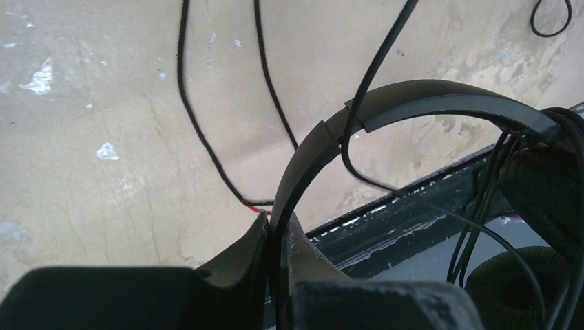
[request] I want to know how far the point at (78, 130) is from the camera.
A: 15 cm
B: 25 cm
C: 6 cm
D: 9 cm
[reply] B
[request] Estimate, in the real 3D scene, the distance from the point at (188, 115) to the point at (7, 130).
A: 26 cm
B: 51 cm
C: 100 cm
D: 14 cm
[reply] D
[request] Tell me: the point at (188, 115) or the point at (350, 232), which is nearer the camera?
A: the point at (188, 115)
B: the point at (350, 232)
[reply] A
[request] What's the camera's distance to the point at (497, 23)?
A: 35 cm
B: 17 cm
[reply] A
